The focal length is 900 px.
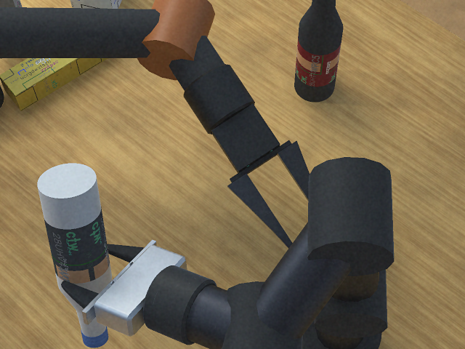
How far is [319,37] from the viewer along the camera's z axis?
1199 mm

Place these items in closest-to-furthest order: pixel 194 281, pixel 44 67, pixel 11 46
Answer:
1. pixel 194 281
2. pixel 11 46
3. pixel 44 67

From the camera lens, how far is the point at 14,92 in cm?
129.3

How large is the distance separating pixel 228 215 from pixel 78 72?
0.325 meters

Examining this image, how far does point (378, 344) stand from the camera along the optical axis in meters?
1.112

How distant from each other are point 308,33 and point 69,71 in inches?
14.45

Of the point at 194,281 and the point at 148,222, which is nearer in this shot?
the point at 194,281

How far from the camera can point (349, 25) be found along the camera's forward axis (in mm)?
1395

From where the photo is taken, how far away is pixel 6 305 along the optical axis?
1179 millimetres

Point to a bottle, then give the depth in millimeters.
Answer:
(76,236), 926 millimeters

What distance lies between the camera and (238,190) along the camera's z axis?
1099 mm

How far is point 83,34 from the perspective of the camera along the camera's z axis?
42.17 inches

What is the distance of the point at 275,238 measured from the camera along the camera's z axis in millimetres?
1220

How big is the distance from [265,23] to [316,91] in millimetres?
165

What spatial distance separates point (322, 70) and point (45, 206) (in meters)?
0.499

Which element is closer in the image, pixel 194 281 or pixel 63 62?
pixel 194 281

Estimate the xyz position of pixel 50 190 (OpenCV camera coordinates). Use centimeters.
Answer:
(-18.3, 1.6, 90.7)

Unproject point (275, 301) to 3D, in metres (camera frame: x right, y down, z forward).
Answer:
(0.040, 0.120, 0.853)
